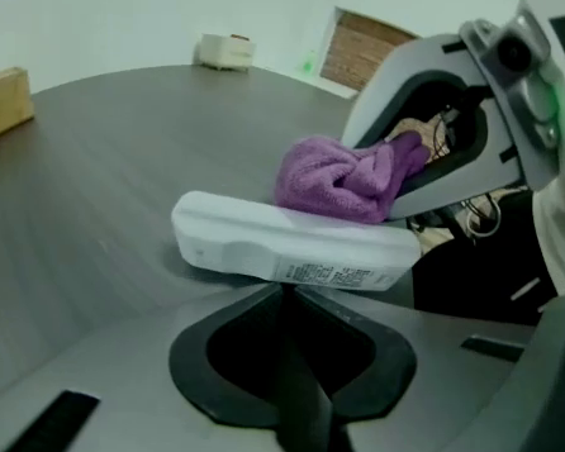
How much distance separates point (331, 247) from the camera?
0.104 meters

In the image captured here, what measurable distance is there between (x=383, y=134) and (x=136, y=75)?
62.9 centimetres

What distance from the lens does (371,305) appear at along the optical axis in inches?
3.14

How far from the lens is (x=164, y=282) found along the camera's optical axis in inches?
4.08

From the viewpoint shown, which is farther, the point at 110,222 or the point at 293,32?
the point at 293,32

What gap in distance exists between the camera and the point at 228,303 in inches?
3.32

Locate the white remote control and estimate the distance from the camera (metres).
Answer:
(256, 239), 0.102 metres

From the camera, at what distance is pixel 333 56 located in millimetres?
1317

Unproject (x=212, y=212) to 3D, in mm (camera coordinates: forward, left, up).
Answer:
(100, 38, 7)

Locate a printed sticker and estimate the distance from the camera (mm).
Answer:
(328, 274), 110 mm

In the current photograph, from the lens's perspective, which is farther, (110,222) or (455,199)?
(110,222)

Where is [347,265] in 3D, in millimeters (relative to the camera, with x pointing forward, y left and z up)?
(106, -37, -23)

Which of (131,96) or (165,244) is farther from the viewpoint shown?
(131,96)

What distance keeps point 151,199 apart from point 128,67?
2.096 feet

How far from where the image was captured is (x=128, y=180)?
140mm

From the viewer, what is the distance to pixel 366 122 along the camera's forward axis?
0.091 meters

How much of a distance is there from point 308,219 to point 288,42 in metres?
1.463

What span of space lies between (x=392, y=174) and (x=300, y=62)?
1698mm

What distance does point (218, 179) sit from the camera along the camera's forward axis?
17.1 cm
